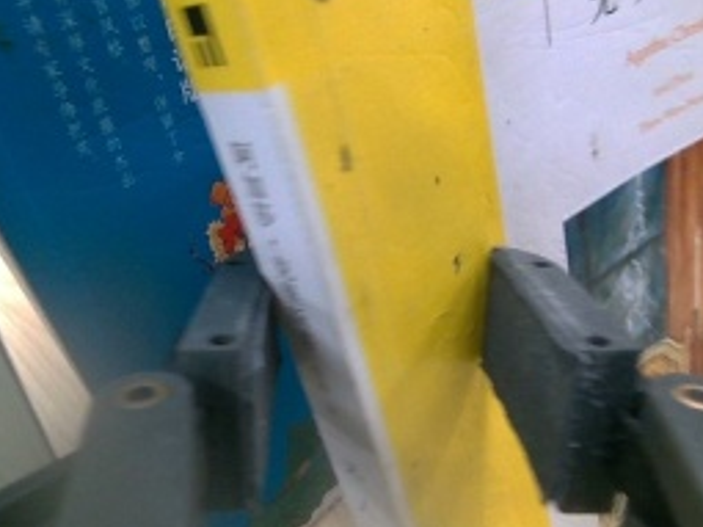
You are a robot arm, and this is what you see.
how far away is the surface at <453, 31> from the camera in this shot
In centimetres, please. Close to 8.1 centimetres.
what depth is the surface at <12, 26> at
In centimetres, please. The camera is 9.9 centimetres from the surface at <12, 26>.
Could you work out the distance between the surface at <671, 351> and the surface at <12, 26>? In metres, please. It's about 0.156 metres.
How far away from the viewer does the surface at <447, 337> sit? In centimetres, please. 9.2 centimetres, roughly.
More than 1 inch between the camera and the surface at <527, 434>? yep
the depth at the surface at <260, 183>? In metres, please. It's 0.077 metres away.
